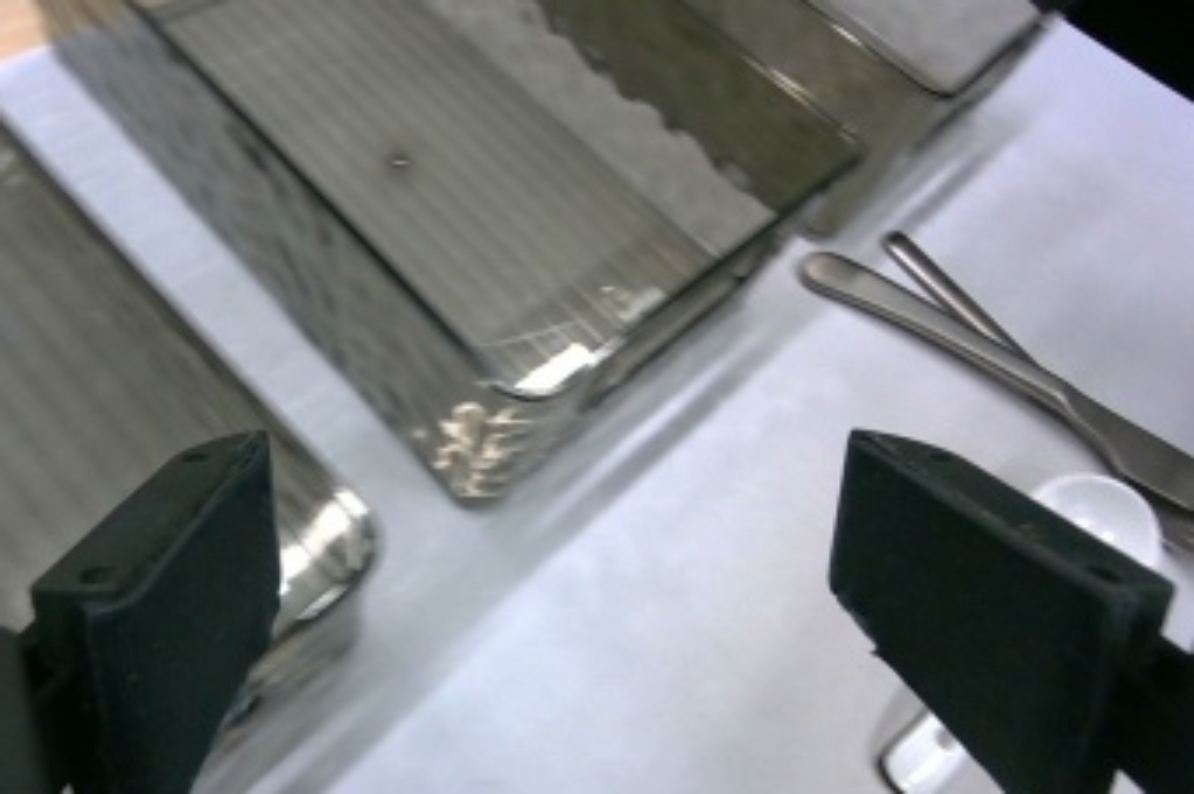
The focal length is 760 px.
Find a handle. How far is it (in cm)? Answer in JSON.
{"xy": [835, 274], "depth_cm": 31.0}
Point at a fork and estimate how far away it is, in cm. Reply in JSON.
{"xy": [1192, 494], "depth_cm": 27.9}
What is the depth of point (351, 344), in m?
0.229
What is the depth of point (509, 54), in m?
0.324
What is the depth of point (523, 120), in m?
0.321
